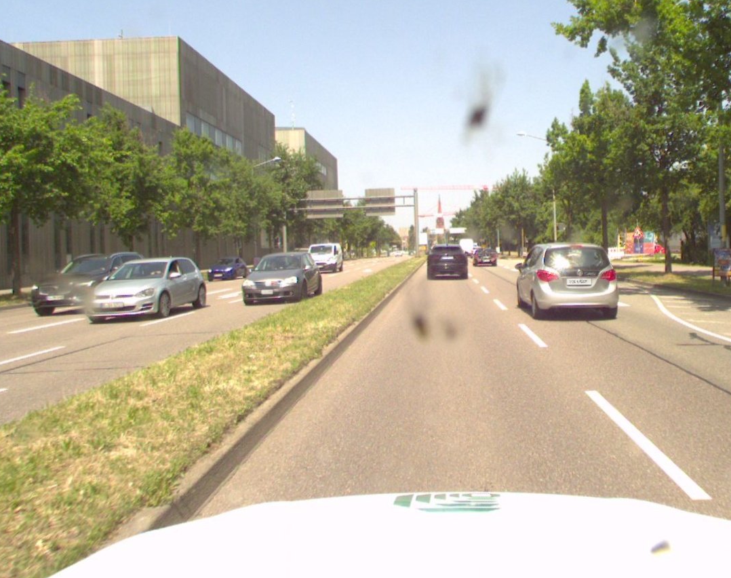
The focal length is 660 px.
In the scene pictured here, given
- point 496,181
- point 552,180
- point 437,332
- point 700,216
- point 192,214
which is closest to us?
point 437,332

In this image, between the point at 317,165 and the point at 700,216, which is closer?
the point at 700,216

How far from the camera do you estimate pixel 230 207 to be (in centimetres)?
5941

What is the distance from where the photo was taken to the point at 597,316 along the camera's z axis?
13.4 metres

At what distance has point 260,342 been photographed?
370 inches

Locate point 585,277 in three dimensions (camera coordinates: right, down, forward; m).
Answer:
(4.29, -0.23, 12.25)

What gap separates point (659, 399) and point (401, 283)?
1857 centimetres

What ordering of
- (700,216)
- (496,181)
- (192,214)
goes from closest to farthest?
(700,216), (192,214), (496,181)

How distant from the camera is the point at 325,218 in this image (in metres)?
80.3

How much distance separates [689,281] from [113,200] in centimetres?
2711

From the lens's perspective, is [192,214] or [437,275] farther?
[192,214]

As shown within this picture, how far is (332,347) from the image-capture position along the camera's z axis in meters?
9.24

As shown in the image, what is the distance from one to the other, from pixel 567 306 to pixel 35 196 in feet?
70.6

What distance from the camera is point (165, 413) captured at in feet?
17.7

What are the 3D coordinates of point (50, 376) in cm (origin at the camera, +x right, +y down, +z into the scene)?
(-380, 104, 871)

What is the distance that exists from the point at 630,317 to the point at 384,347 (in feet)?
19.8

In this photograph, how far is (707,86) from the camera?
16.3m

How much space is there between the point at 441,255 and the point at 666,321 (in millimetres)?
17280

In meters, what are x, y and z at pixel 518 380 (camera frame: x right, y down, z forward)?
(1.75, 1.01, 7.27)

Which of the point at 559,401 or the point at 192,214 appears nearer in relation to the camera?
the point at 559,401

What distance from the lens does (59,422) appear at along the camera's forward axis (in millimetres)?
5252

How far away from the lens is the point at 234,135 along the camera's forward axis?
7889cm

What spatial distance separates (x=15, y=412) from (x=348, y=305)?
852cm
